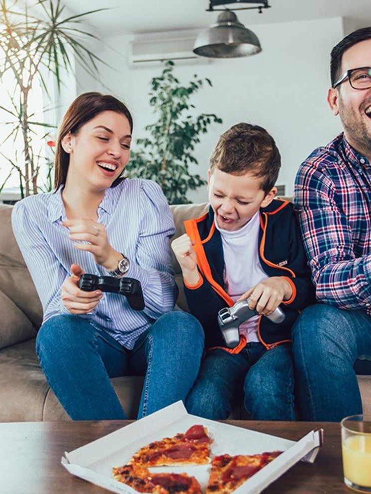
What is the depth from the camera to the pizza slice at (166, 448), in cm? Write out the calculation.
Edges: (132, 456), (211, 451)
Actual size across the line of sight ≈ 11.5 cm
Size in pixels = √((211 − 132)² + (456 − 451)²) = 79 px
Focal length ≈ 580 px
Distance = focal length × actual size ÷ size in pixels = 580 × 11.5 ÷ 79 = 84.4 cm
